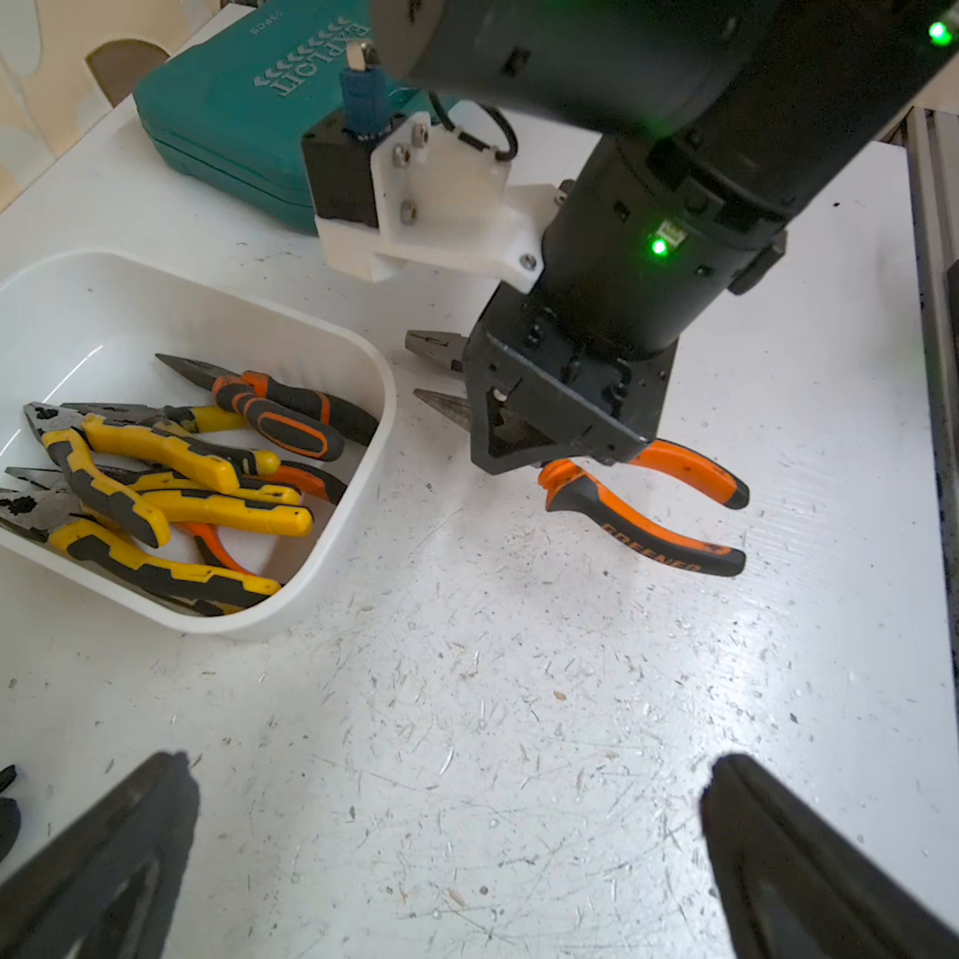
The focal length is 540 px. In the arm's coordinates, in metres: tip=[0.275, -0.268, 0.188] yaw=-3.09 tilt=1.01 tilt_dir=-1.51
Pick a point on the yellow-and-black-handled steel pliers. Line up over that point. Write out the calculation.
Yellow-and-black-handled steel pliers: at (46, 514)
Where the gripper would land: (455, 800)
Gap right in the picture ≈ -0.218 m
Gap up in the picture ≈ 0.123 m
Picture right, in the arm's axes = (cos(yaw), sin(yaw)) = (cos(-3.09), sin(-3.09)) = (-0.999, -0.052)
Picture up, in the arm's axes = (-sin(yaw), cos(yaw)) = (0.052, -0.999)
Move = gap right × picture right + gap up × picture up = -0.218 × (-0.999, -0.052) + 0.123 × (0.052, -0.999) = (0.224, -0.112) m
New position = tip + move = (0.275, -0.268) + (0.224, -0.112) = (0.499, -0.380) m
Length of the move = √(0.224² + (-0.112)²) = 0.250 m
Already lined up (within 0.02 m)? 0.250 ≥ 0.02, so no
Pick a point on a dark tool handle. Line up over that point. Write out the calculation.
Dark tool handle: at (578, 494)
Where the gripper would land: (455, 800)
Gap right in the picture ≈ 0.056 m
Gap up in the picture ≈ 0.112 m
Picture right, in the arm's axes = (cos(yaw), sin(yaw)) = (cos(-3.09), sin(-3.09)) = (-0.999, -0.052)
Picture up, in the arm's axes = (-sin(yaw), cos(yaw)) = (0.052, -0.999)
Move = gap right × picture right + gap up × picture up = 0.056 × (-0.999, -0.052) + 0.112 × (0.052, -0.999) = (-0.050, -0.115) m
New position = tip + move = (0.275, -0.268) + (-0.050, -0.115) = (0.225, -0.383) m
Length of the move = √((-0.050)² + (-0.115)²) = 0.125 m
Already lined up (within 0.02 m)? 0.125 ≥ 0.02, so no
